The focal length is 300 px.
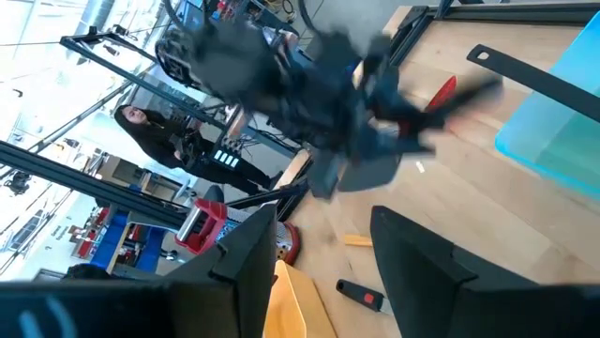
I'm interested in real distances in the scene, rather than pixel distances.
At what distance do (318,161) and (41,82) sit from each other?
5470 mm

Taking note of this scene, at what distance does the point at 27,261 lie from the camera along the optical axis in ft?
12.948

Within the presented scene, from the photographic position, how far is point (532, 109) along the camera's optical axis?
1.117 feet

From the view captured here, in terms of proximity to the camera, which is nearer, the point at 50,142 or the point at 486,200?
the point at 486,200

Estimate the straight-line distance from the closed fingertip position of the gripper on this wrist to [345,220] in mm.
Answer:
527

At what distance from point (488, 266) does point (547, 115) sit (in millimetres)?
385

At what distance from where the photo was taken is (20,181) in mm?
4158

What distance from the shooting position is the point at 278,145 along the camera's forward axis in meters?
2.205

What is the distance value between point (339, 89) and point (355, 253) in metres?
0.363

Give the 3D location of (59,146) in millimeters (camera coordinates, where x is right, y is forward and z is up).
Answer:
(-3521, 4434, 297)

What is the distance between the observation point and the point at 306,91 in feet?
0.956

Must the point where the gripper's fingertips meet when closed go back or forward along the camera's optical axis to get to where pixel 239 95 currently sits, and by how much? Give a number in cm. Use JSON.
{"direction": "forward", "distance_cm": 15.4}

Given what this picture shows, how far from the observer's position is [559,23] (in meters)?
0.417

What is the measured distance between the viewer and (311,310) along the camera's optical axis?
0.514 m

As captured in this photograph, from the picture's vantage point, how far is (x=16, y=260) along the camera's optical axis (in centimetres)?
390.0

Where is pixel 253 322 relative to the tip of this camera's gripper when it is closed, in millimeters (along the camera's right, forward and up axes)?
(-22, -35, -20)

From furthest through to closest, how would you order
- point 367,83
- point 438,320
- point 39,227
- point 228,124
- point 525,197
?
point 39,227 → point 228,124 → point 525,197 → point 367,83 → point 438,320

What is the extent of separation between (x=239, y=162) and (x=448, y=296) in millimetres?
2239

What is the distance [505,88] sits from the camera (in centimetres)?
44.4

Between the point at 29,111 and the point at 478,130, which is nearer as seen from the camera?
the point at 478,130

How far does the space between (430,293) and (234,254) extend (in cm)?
4.5

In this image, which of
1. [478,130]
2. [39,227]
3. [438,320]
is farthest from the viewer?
[39,227]

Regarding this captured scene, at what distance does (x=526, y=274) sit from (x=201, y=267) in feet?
1.263

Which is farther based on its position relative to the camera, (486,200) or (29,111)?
(29,111)

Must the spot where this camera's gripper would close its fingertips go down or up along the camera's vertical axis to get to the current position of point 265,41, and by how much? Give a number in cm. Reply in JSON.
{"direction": "up", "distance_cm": 12.4}

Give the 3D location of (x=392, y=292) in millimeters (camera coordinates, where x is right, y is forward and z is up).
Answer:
(27, 88, -36)

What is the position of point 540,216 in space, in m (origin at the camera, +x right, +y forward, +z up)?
(0.271, 0.337, -0.055)
